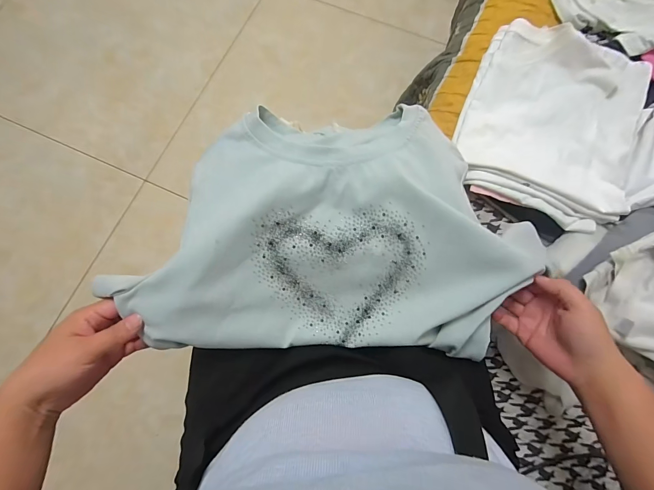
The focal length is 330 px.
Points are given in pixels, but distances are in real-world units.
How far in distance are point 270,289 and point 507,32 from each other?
1.817 feet

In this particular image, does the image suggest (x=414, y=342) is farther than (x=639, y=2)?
No

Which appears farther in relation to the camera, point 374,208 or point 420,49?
point 420,49

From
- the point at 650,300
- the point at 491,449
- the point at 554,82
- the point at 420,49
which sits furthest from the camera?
the point at 420,49

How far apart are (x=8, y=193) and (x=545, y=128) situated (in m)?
1.352

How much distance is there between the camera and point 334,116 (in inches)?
39.57

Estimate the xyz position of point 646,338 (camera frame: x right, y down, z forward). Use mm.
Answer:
(330, 97, 342)

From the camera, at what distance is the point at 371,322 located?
0.369 m

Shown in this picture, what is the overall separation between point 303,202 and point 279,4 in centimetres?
110.2

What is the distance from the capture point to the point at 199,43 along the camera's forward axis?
3.503 feet

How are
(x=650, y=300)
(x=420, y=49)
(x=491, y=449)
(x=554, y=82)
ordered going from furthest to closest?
(x=420, y=49) → (x=554, y=82) → (x=650, y=300) → (x=491, y=449)

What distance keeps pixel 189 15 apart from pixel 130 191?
2.087 ft

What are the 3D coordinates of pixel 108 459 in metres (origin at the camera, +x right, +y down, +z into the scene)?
(-0.508, 0.499, 0.769)

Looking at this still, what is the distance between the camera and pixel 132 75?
1029 millimetres

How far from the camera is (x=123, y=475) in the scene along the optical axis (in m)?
0.777

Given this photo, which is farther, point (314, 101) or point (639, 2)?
point (314, 101)

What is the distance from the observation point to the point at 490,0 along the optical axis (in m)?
0.628

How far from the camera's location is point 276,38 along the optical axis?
1.089m

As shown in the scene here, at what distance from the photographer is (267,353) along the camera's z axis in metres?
0.376

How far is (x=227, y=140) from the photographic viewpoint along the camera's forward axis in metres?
0.393

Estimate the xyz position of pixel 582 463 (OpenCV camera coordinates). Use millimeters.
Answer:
(353, 302, 457)

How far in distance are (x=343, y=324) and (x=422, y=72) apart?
1.804 feet
